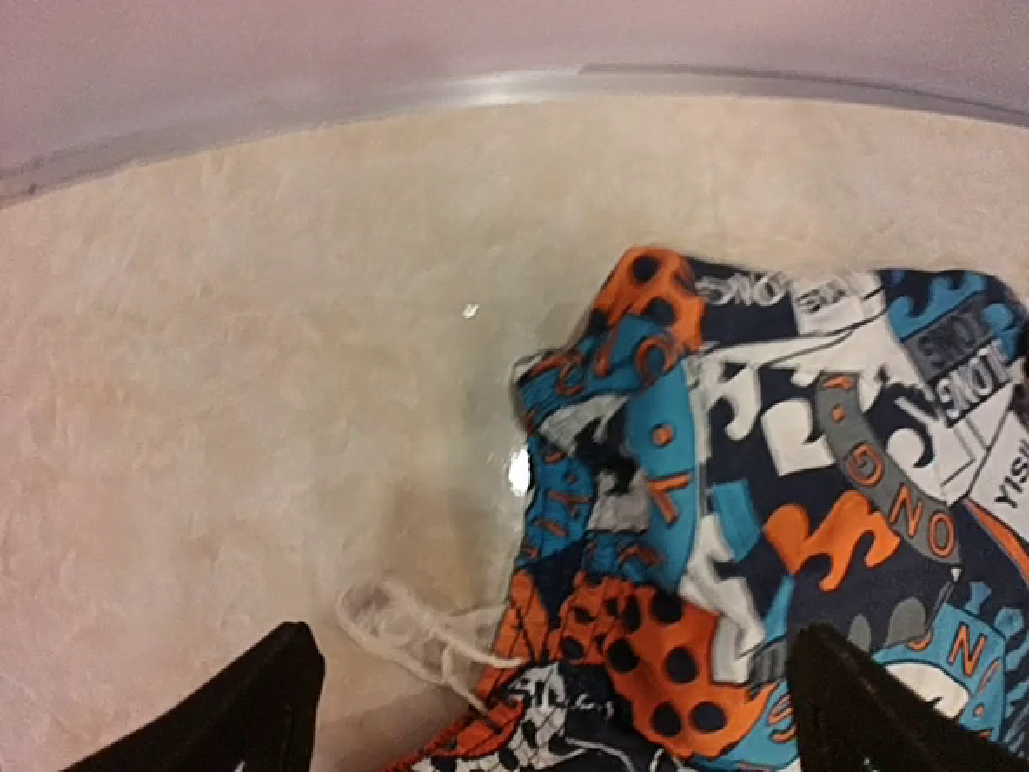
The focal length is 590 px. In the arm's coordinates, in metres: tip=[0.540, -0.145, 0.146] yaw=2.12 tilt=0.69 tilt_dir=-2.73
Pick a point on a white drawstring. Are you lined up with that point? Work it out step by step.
White drawstring: at (395, 628)
Spot straight below the gripper: (515, 579)
Offset right in the image ≈ -0.049 m
Offset up in the image ≈ -0.024 m
Image right, in the arm's axes = (cos(yaw), sin(yaw)) = (cos(2.12), sin(2.12)) = (-0.522, 0.853)
Image up, in the arm's axes = (-sin(yaw), cos(yaw)) = (-0.853, -0.522)
Move = offset right × image right + offset up × image up = -0.049 × (-0.522, 0.853) + (-0.024) × (-0.853, -0.522) = (0.046, -0.029) m
New position = tip + move = (0.540, -0.145) + (0.046, -0.029) = (0.586, -0.174) m
Distance to move = √(0.046² + (-0.029)²) = 0.054 m
Lined up (within 0.02 m)? 0.054 ≥ 0.02, so no
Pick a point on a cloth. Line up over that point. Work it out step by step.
Cloth: at (866, 454)
Spot straight below the gripper: (515, 579)
Offset right in the image ≈ 0.142 m
Offset up in the image ≈ 0.046 m
Image right, in the arm's axes = (cos(yaw), sin(yaw)) = (cos(2.12), sin(2.12)) = (-0.522, 0.853)
Image up, in the arm's axes = (-sin(yaw), cos(yaw)) = (-0.853, -0.522)
Move = offset right × image right + offset up × image up = 0.142 × (-0.522, 0.853) + 0.046 × (-0.853, -0.522) = (-0.113, 0.097) m
New position = tip + move = (0.540, -0.145) + (-0.113, 0.097) = (0.427, -0.048) m
Distance to move = √((-0.113)² + 0.097²) = 0.149 m
Lined up before the move (within 0.02 m)? 0.149 ≥ 0.02, so no
